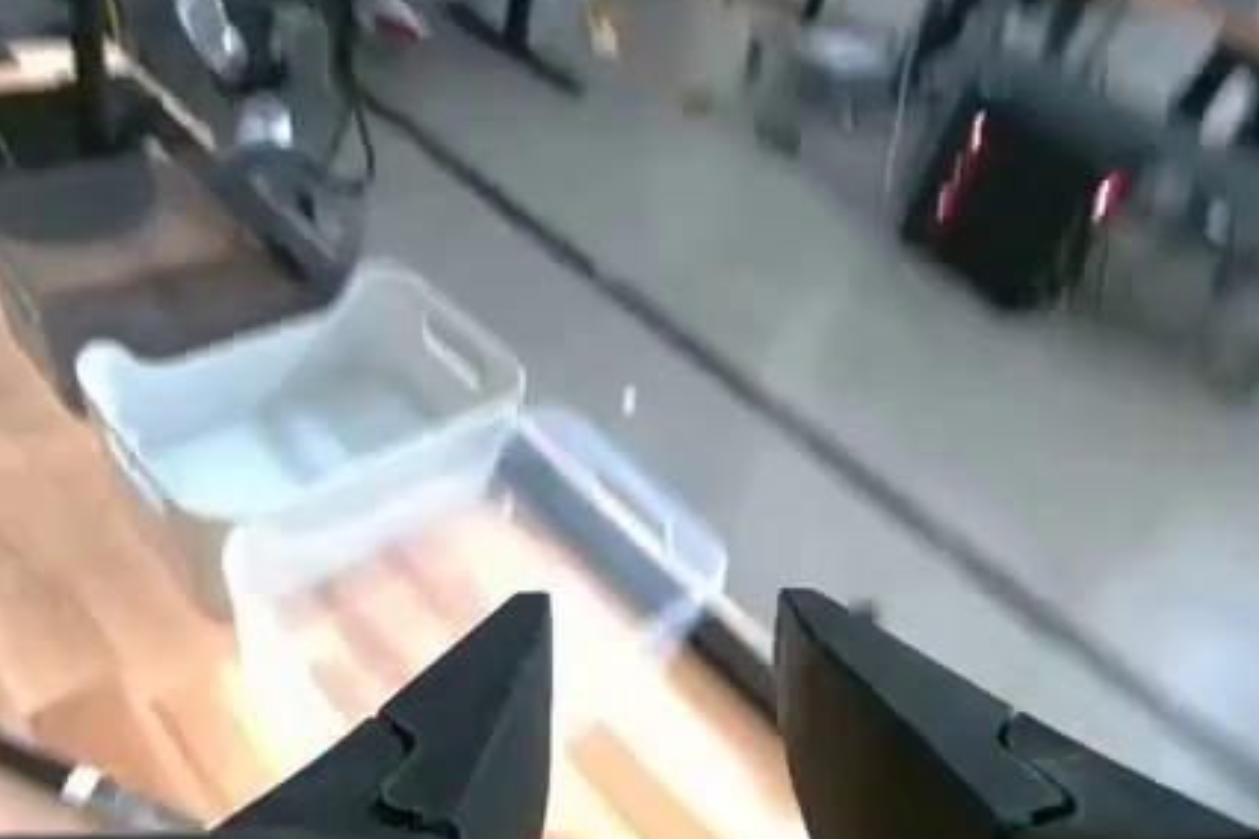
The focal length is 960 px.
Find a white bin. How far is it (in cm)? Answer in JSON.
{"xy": [317, 432], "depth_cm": 56.5}
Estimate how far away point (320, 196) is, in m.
0.624
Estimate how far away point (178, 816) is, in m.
0.392
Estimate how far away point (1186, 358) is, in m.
2.877
